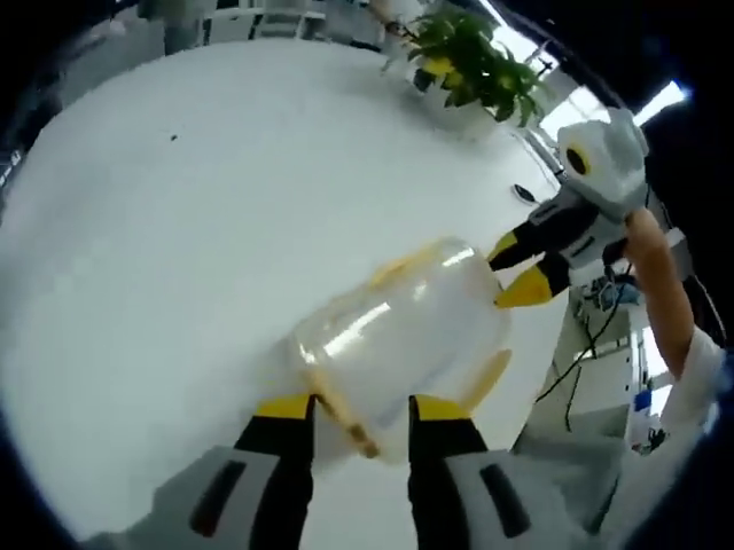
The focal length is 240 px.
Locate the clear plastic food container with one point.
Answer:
[401, 344]

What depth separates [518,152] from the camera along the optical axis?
800mm

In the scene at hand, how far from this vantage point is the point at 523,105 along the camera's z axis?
1.203 ft

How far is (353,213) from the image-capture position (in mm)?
260

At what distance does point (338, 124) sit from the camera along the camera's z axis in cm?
32.3

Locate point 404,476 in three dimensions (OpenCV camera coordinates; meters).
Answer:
(0.039, 0.179, 0.170)

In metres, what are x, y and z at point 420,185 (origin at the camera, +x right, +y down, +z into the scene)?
(0.086, -0.149, 0.334)

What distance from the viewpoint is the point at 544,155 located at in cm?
233.5

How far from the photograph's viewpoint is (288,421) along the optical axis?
0.073 m

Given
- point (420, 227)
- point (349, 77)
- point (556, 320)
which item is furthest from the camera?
point (349, 77)

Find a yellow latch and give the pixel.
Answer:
(340, 414)

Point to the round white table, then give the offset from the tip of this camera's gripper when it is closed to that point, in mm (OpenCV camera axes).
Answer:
(172, 252), offset (-169, -79, 43)

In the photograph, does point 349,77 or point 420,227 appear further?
point 349,77

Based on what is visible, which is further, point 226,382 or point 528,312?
point 528,312

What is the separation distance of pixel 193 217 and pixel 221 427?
7.48 inches

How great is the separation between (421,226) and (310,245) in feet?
0.489

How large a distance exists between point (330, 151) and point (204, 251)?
0.207 m

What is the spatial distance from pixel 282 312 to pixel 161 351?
114mm

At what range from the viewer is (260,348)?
0.174 meters

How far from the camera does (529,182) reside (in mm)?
644
